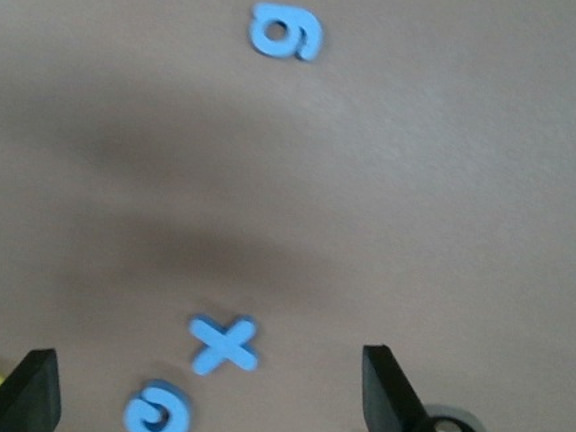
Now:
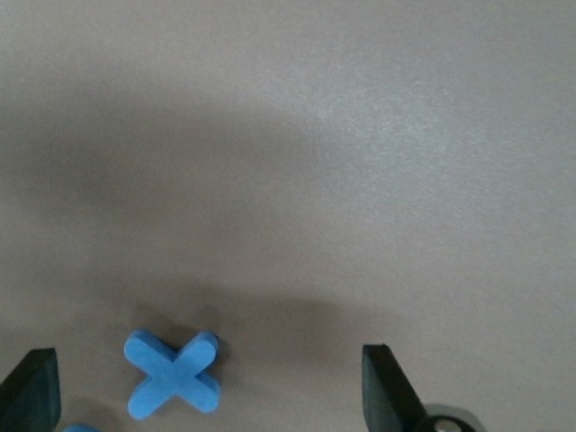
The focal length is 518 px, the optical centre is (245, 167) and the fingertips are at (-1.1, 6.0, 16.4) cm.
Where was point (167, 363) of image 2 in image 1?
[219, 336]
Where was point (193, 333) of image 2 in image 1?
[238, 316]
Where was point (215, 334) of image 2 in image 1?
[253, 316]
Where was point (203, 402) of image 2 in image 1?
[246, 363]
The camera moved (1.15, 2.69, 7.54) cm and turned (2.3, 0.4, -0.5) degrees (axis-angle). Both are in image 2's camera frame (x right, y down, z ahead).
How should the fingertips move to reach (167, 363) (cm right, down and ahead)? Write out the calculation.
Same point in image 1: (219, 336)
Lens distortion: small
With the camera's turn undone = (219, 336) rotated by (-2.3, -0.4, 0.5) degrees = (213, 359)
Shift in x = 213 - 167 = 46 px
Pixels from centre = 213 - 245 = -32 px
Depth = (focal length × move right - pixels from centre × move ahead) / shift = (518 × 1.15 - (-32) × 7.54) / 46 = (595.7 - (-241.28)) / 46 = 836.98 / 46 = 18.2 cm
Right of the camera = (x - centre x) × depth / focal length = (167 - 245) × 18.2 / 518 = -2.7 cm
Down from the camera = (y - centre y) × depth / focal length = (363 - 167) × 18.2 / 518 = 6.9 cm
From the fingertips = (right, down, depth) - fingertips = (-2.7, 6.9, 18.2) - (-1.1, 6.0, 16.4) = (-1.6, 0.9, 1.8) cm
Is that point where the fingertips would close? no
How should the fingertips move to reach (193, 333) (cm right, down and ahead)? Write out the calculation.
Same point in image 1: (238, 316)
Lens distortion: small
With the camera's turn undone = (238, 316) rotated by (-2.3, -0.4, 0.5) degrees = (233, 339)
Shift in x = 233 - 193 = 40 px
Pixels from centre = 233 - 245 = -12 px
Depth = (focal length × move right - pixels from centre × move ahead) / shift = (518 × 1.15 - (-12) × 7.54) / 40 = (595.7 - (-90.48)) / 40 = 686.18 / 40 = 17.2 cm
Right of the camera = (x - centre x) × depth / focal length = (193 - 245) × 17.2 / 518 = -1.7 cm
Down from the camera = (y - centre y) × depth / focal length = (333 - 167) × 17.2 / 518 = 5.5 cm
From the fingertips = (right, down, depth) - fingertips = (-1.7, 5.5, 17.2) - (-1.1, 6.0, 16.4) = (-0.6, -0.5, 0.8) cm
Is that point where the fingertips would close? maybe
